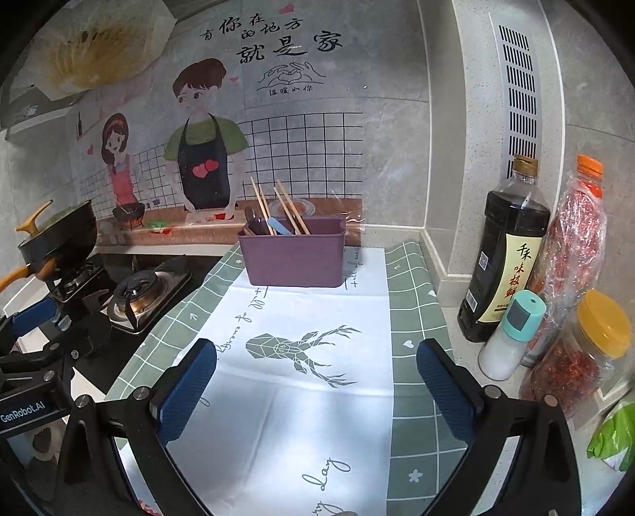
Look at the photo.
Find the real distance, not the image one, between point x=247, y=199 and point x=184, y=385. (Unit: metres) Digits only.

0.548

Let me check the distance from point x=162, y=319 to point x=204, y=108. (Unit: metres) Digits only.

0.483

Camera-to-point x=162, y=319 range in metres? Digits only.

0.351

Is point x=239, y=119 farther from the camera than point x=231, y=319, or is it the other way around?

point x=239, y=119

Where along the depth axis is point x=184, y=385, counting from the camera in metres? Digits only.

0.073

